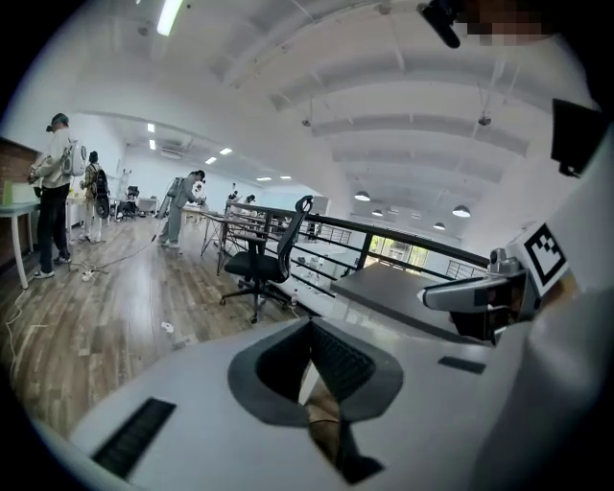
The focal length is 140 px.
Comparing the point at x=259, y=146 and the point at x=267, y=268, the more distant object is the point at x=259, y=146.
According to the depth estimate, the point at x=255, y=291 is 1.4 m from the camera.
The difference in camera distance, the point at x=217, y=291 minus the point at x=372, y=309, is 1.0 m.
